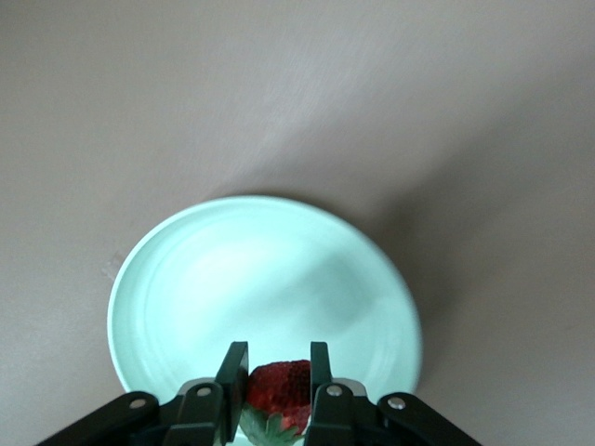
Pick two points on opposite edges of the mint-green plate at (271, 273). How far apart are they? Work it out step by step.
Physical span ~ 18.2 cm
Edges: (110, 300), (411, 298)
Span in the image = sqrt((411 - 110)**2 + (300 - 298)**2) = 301 px
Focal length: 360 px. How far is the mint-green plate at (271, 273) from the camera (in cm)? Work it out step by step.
Depth = focal length * physical span / span in the image = 360 * 18.2 / 301 = 21.8 cm
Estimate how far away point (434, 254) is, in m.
0.223
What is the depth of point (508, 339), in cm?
23.1
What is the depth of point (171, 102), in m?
0.217
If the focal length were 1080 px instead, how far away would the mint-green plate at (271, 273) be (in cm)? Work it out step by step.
Depth = focal length * physical span / span in the image = 1080 * 18.2 / 301 = 65.3 cm
